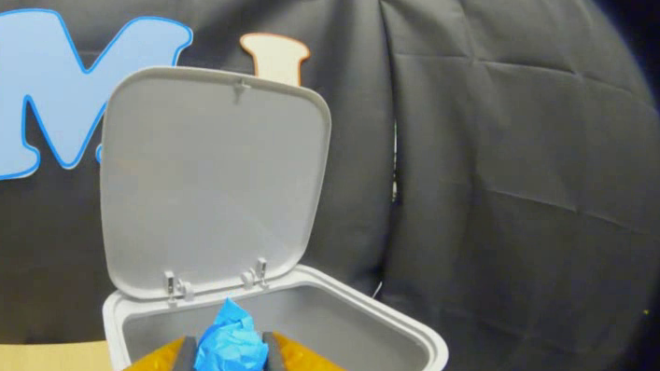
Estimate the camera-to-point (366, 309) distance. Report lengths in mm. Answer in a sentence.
In camera coordinates, point (366, 309) has a depth of 236 millimeters.
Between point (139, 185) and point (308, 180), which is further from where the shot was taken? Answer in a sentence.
Of point (308, 180) and point (139, 185), the one with the larger depth is point (308, 180).
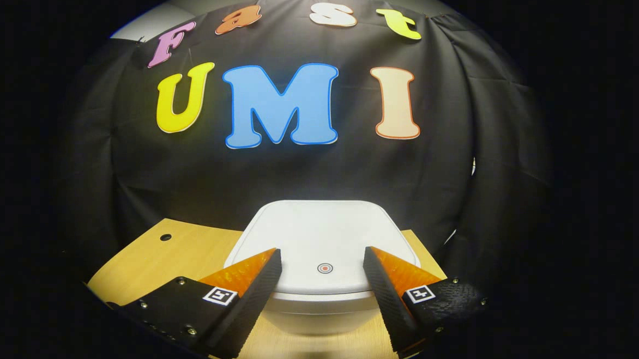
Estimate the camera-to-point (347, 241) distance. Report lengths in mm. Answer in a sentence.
In camera coordinates, point (347, 241) has a depth of 197 millimeters.
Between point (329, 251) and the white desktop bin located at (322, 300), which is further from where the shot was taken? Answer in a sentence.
Of the white desktop bin located at (322, 300) and point (329, 251), the one with the larger depth is point (329, 251).
